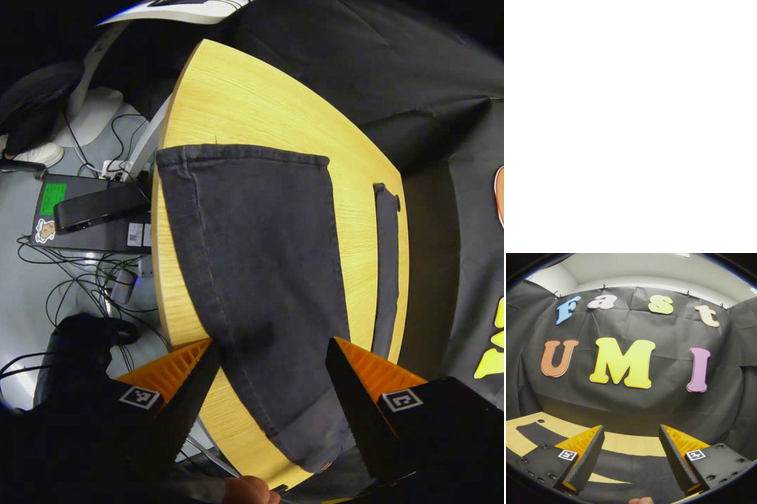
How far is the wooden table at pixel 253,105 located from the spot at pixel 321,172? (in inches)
The distance is about 4.3 in.
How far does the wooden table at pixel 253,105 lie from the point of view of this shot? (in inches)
About 6.5 in.
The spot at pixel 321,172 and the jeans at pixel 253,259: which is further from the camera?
It's the spot at pixel 321,172.
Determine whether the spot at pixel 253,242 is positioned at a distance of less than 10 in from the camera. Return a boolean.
True
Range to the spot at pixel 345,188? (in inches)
Its depth is about 10.8 in.
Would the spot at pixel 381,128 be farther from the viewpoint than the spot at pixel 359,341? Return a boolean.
True
